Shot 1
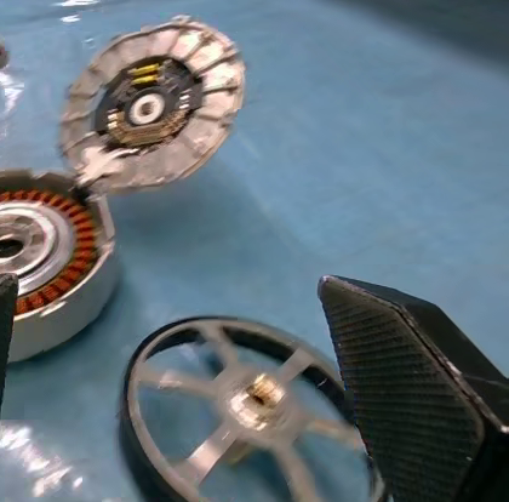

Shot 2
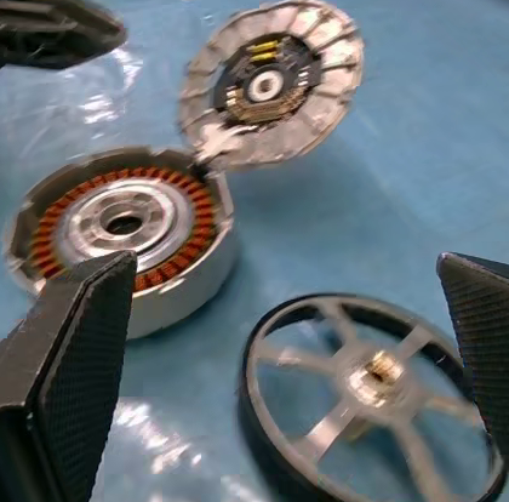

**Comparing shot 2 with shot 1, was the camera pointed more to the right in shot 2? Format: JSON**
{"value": "no"}

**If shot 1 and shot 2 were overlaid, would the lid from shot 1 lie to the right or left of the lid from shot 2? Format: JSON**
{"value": "left"}

